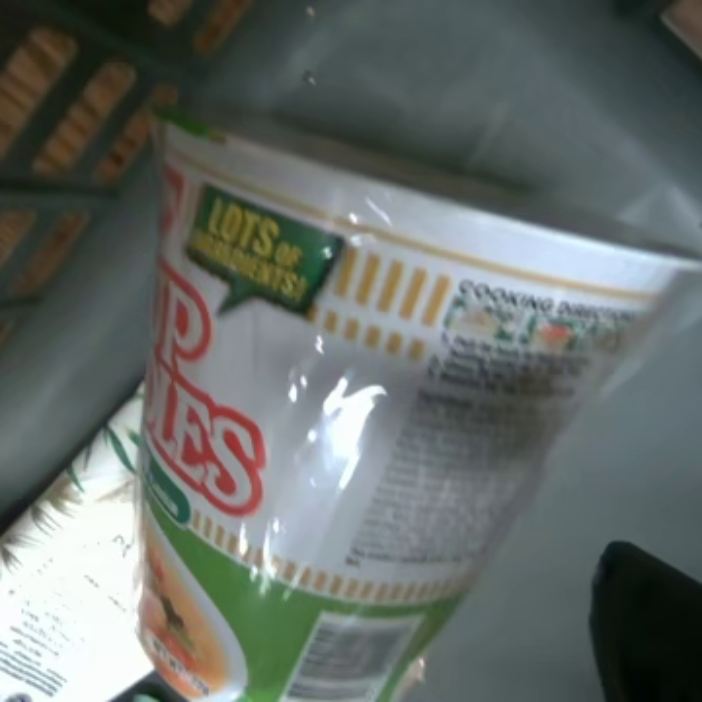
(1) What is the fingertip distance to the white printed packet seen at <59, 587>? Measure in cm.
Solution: About 10.9 centimetres.
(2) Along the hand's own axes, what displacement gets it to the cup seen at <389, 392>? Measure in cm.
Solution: That's 1.7 centimetres to the right, 3.0 centimetres up and 0.4 centimetres forward.
